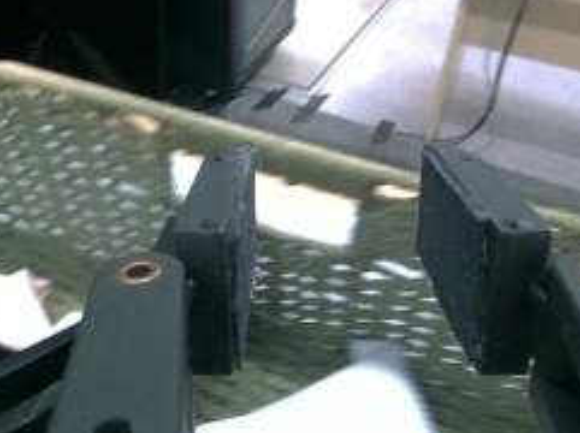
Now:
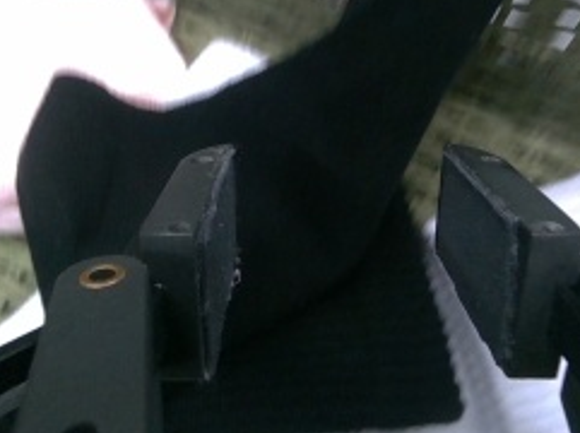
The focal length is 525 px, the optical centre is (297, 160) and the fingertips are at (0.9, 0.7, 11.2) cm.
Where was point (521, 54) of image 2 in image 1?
[267, 324]
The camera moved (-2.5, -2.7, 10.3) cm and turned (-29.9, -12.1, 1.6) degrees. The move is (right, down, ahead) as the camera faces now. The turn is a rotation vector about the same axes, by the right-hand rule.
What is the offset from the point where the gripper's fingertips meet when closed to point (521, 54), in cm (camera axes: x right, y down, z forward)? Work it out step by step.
In image 1: (267, 324)
Lens distortion: small
With the camera's turn undone = (267, 324) rotated by (29.9, 12.1, -1.6) degrees = (381, 41)
Parallax in x = 381 - 521 = -140 px
Pixels from centre = 381 - 297 = 84 px
Depth = (focal length * move right - pixels from centre * move ahead) / parallax = (525 * (-2.5) - 84 * 10.3) / (-140) = (-1312.5 - 865.2) / (-140) = -2177.7 / (-140) = 15.6 cm
Right of the camera = (x - centre x) * depth / focal length = (521 - 297) * 15.6 / 525 = 6.7 cm
Down from the camera = (y - centre y) * depth / focal length = (54 - 160) * 15.6 / 525 = -3.1 cm
From the fingertips = (right, down, depth) - fingertips = (6.7, -3.1, 15.6) - (0.9, 0.7, 11.2) = (5.8, -3.8, 4.4) cm
If I closed now, would that point be between the fingertips? no
